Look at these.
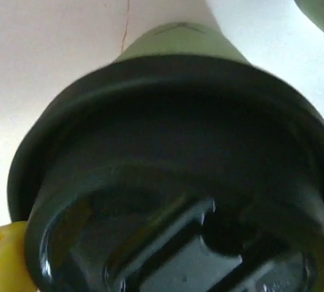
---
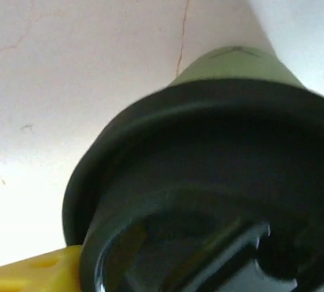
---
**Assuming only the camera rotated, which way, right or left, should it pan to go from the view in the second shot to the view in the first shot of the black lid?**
right

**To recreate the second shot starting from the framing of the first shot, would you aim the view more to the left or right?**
left

